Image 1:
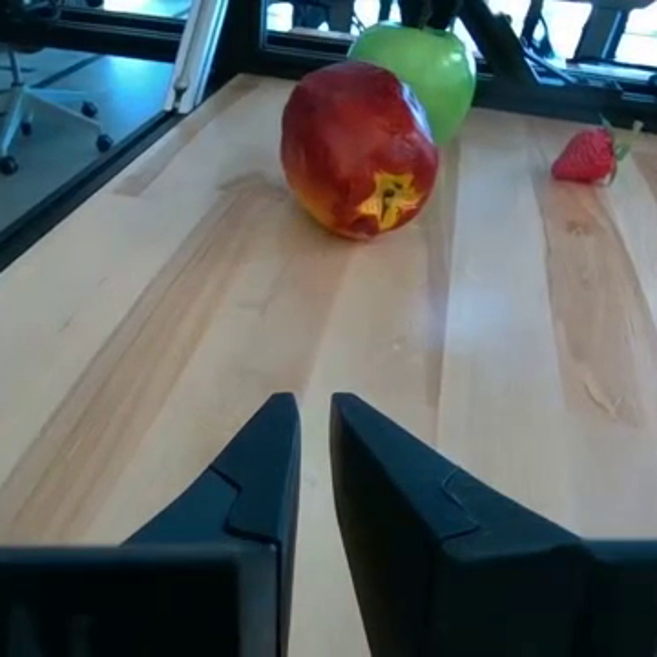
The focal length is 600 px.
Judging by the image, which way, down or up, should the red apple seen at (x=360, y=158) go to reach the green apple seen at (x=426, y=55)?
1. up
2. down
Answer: 1. up
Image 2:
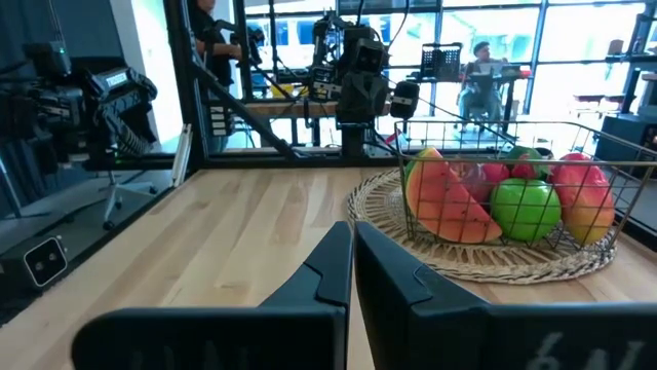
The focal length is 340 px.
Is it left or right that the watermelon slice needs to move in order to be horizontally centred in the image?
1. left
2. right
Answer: 1. left
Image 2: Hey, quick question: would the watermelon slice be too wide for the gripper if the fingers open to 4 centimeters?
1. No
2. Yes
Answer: 2. Yes
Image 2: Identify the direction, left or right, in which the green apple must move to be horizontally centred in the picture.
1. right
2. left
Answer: 2. left
